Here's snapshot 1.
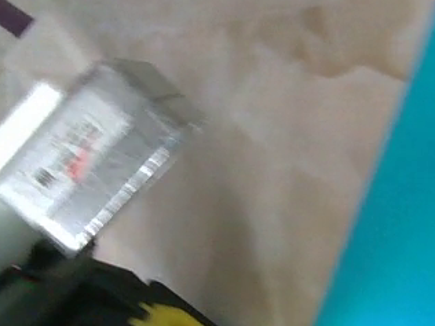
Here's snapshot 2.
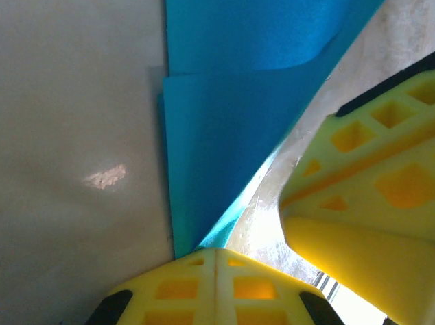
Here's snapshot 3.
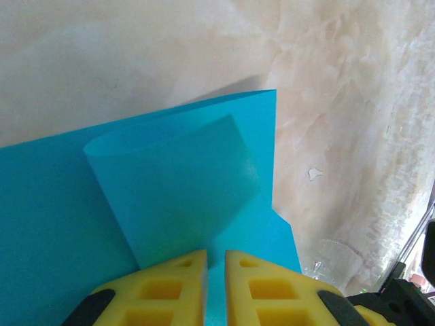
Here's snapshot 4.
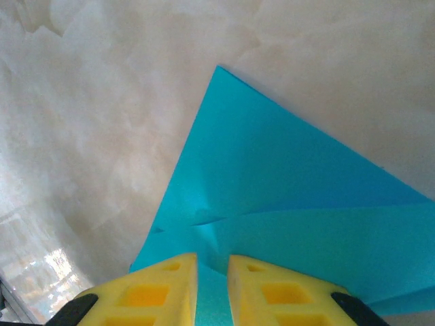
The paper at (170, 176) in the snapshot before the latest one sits 7.4 cm from the camera.
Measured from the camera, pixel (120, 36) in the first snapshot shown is 25.6 cm away.
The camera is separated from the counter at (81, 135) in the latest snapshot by 12.7 cm.
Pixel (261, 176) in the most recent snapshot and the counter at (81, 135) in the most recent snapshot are 9.4 cm apart.
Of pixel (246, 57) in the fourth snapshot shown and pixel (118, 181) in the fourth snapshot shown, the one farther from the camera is pixel (118, 181) in the fourth snapshot shown.
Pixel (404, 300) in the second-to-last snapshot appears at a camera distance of 15.4 cm.
